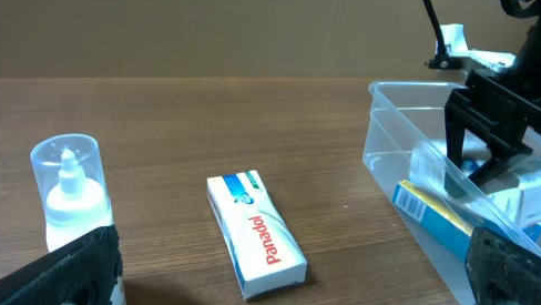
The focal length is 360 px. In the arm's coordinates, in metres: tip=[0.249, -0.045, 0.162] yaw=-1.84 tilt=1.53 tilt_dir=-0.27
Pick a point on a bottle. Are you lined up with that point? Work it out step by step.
Bottle: at (67, 164)
Spot straight below the gripper: below the image
Offset right in the image ≈ -0.113 m
Offset up in the image ≈ 0.080 m
Image right, in the arm's axes = (cos(yaw), sin(yaw)) = (cos(-1.84), sin(-1.84)) = (-0.266, -0.964)
Image up, in the arm's axes = (-sin(yaw), cos(yaw)) = (0.964, -0.266)
Move = offset right × image right + offset up × image up = -0.113 × (-0.266, -0.964) + 0.080 × (0.964, -0.266) = (0.107, 0.088) m
Target = tip + move = (0.249, -0.045) + (0.107, 0.088) = (0.356, 0.043) m
Length of the move = √(0.107² + 0.088²) = 0.139 m
Lined up (within 0.02 m)? 0.139 ≥ 0.02, so no
